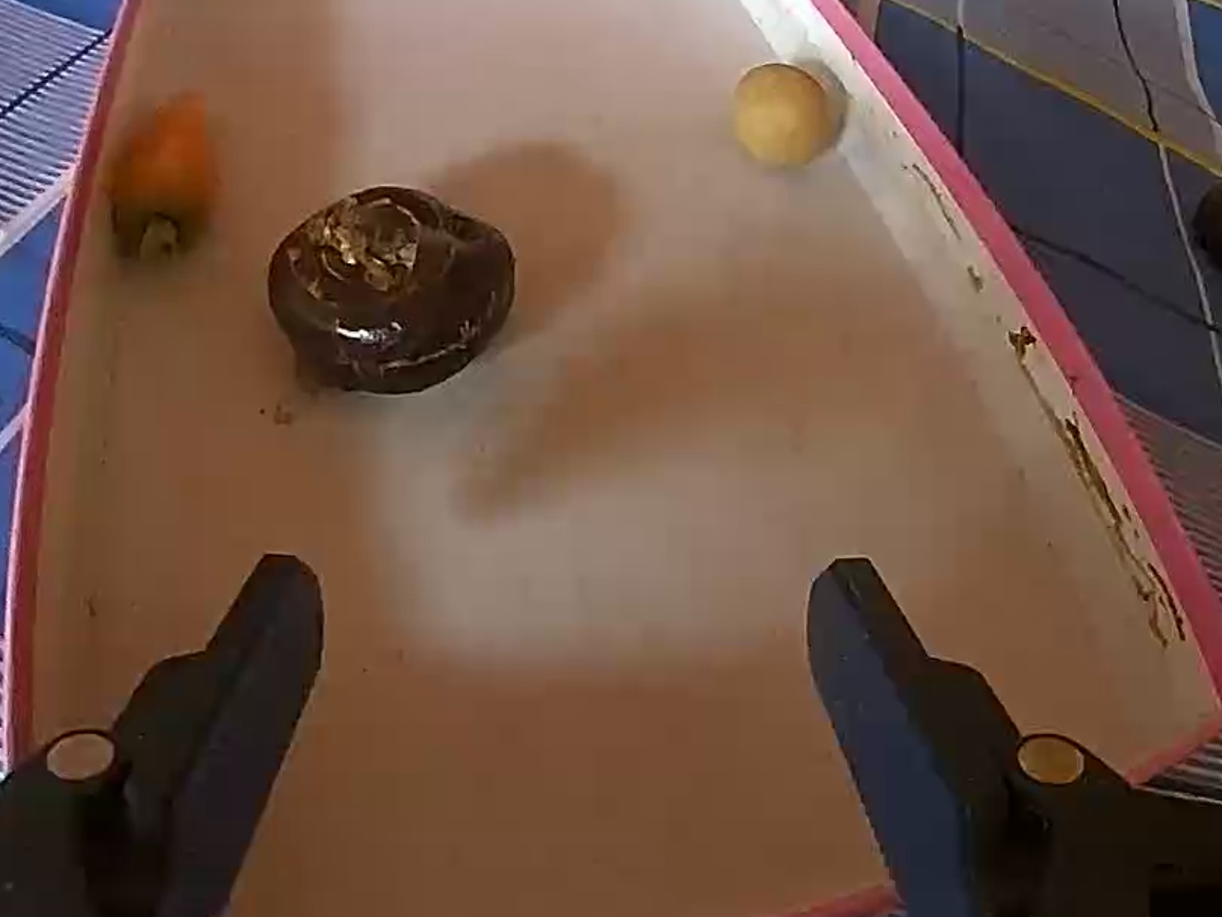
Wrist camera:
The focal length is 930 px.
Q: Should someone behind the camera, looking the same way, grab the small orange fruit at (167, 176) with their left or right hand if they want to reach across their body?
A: right
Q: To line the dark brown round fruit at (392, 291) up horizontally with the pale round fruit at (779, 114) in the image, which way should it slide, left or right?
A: right
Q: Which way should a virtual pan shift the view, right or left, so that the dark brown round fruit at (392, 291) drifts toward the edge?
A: right
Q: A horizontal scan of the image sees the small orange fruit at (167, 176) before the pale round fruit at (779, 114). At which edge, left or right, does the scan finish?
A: right
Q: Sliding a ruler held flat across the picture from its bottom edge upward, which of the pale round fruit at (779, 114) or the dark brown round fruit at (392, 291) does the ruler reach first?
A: the dark brown round fruit
